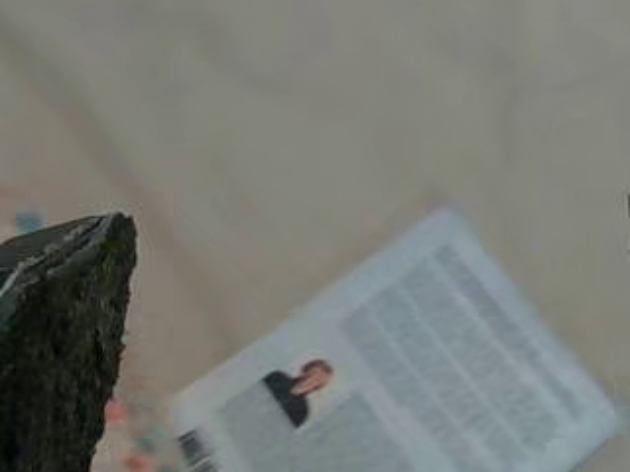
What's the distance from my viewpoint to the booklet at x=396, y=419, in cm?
41.5 cm from the camera.
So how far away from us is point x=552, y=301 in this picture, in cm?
Its depth is about 43.8 cm.
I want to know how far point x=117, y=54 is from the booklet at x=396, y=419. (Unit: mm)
That's roughly 328 mm.
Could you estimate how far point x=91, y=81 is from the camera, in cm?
Depth: 56.3 cm.
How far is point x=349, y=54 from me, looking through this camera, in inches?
It's 21.5 in away.
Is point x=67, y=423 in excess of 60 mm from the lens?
Yes.
